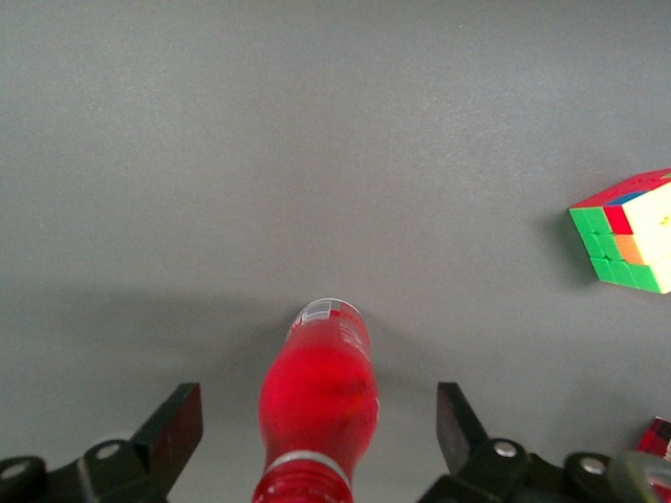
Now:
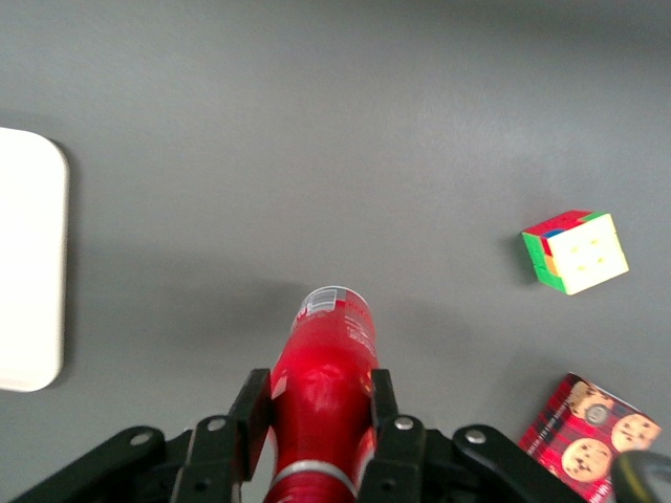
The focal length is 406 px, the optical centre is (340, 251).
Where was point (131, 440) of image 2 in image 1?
on the gripper
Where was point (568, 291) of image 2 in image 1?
[660, 288]
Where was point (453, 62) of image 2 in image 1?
out of view
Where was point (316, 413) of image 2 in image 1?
moved
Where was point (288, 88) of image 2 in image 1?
[221, 17]
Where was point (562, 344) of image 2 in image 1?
[641, 374]
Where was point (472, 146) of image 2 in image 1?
[488, 87]
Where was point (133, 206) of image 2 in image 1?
[7, 195]
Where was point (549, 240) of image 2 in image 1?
[625, 207]
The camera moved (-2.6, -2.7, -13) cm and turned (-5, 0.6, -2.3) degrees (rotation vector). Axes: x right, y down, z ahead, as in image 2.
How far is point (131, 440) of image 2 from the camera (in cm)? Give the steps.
Same point in image 1: it moves with the camera, so can't triangulate
Depth ≈ 10.2 cm
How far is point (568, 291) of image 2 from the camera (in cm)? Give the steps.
Same point in image 1: (660, 288)
Lens distortion: small
With the camera's turn undone = (660, 288) rotated by (5, -0.6, 2.3) degrees = (650, 265)
Disparity in x = 650 − 568 = 82 px
Pixels from centre = 650 − 340 = 310 px
Depth = (focal length × move right − pixels from centre × move ahead) ÷ disparity = (406 × (-2.6) − 310 × (-13)) ÷ 82 = (-1055.6 − (-4030)) ÷ 82 = 2974.4 ÷ 82 = 36.3 cm
